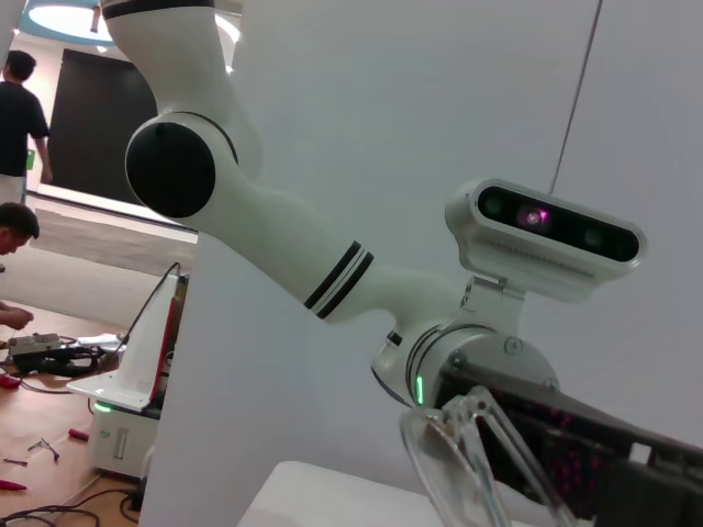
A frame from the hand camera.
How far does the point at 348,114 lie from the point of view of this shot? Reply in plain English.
About 73.0 cm.
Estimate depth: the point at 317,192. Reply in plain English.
I'd estimate 73.7 cm.
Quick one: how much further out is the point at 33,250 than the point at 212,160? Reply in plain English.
Looks like 442.9 cm.
